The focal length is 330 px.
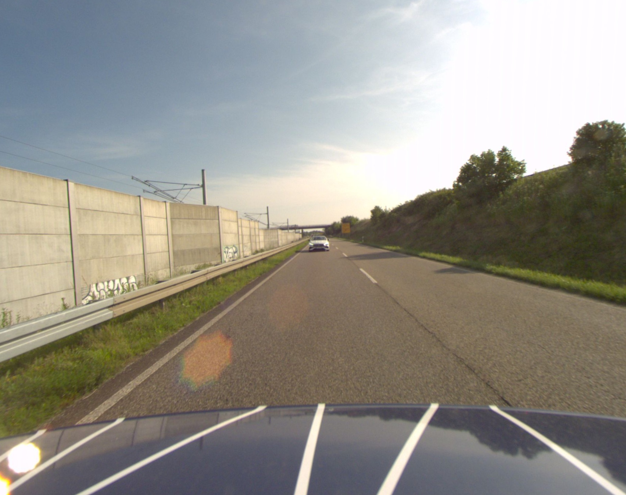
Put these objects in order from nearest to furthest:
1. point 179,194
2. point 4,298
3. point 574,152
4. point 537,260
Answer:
point 4,298 < point 537,260 < point 574,152 < point 179,194

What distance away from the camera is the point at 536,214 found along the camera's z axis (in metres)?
16.7

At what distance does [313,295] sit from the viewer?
9203mm

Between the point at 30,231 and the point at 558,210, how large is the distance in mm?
21291

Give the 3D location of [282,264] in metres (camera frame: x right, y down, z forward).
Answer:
(-1.70, 0.95, 18.91)

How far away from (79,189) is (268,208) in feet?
168

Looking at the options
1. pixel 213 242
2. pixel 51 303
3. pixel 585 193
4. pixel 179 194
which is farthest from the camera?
pixel 179 194

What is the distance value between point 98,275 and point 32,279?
3174 mm

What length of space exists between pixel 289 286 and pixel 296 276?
2495mm

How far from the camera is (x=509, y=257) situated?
15364 mm

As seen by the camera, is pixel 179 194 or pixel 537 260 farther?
pixel 179 194

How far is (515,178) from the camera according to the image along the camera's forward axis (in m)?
25.9

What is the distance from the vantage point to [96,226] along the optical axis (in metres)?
14.2

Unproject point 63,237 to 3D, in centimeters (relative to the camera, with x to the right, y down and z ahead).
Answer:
(-905, -38, 1239)

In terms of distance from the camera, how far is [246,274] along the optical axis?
46.1ft

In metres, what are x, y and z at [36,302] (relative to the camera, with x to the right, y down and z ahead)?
(-8.94, 1.76, 11.15)

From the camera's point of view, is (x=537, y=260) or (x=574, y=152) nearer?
(x=537, y=260)

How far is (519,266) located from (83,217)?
1792 centimetres

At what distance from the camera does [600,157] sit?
17.6 meters

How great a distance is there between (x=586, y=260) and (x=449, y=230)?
52.8 ft

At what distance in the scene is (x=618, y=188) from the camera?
1333 centimetres

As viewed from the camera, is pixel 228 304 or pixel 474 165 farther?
pixel 474 165

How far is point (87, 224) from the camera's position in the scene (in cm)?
1364
